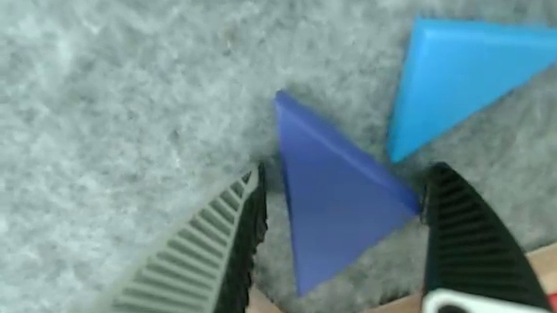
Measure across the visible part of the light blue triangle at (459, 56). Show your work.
Actual size ≈ 2.6 cm
Edges: (436, 19), (489, 104)
Size in the image = sqrt((489 - 436)^2 + (104 - 19)^2) = 100 px
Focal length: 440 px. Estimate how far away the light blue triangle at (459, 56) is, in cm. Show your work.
Distance = focal length * actual size / size in the image = 440 * 2.6 / 100 = 11.4 cm
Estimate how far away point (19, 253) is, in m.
0.149
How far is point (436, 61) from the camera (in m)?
0.105
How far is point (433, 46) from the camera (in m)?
0.103
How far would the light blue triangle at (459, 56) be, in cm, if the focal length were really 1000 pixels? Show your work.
Distance = focal length * actual size / size in the image = 1000 * 2.6 / 100 = 26.0 cm
